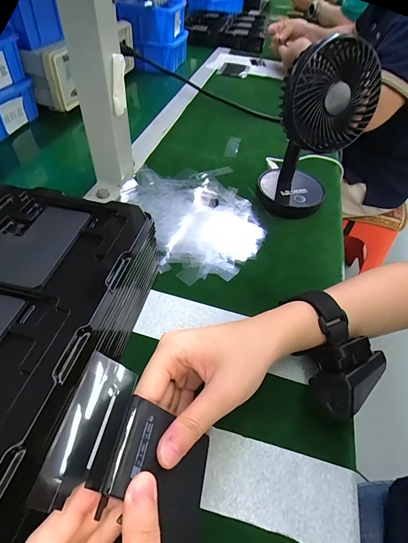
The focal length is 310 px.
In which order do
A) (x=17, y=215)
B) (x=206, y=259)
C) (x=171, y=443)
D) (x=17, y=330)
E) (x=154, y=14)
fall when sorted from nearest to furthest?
(x=171, y=443) < (x=17, y=330) < (x=17, y=215) < (x=206, y=259) < (x=154, y=14)

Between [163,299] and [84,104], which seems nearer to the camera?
[163,299]

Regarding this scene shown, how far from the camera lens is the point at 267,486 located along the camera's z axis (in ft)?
0.718

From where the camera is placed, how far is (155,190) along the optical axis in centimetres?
43.3

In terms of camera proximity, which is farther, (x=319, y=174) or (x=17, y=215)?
(x=319, y=174)

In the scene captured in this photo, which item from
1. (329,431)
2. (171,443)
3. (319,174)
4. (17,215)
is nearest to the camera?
(171,443)

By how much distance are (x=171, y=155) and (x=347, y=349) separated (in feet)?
1.339

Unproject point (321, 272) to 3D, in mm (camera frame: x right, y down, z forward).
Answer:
(135, 1, 353)

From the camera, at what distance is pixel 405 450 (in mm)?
482

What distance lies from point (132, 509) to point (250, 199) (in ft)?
1.212

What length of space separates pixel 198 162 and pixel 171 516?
44.4 cm

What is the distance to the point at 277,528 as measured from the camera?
0.670 feet

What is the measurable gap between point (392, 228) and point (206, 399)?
1121 millimetres

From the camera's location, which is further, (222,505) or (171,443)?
(222,505)

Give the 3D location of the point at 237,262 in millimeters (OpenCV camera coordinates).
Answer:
(38, -11, 351)

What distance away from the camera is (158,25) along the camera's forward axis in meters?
0.693

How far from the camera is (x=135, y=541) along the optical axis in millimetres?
139

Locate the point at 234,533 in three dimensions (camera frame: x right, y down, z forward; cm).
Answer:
(2.0, 17.1, 20.0)

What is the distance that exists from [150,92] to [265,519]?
82.8cm

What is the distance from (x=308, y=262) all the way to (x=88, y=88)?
12.60 inches

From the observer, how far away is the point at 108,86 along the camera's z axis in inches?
13.28

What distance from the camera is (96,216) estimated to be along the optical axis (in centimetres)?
28.5

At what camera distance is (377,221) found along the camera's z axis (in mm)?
1054
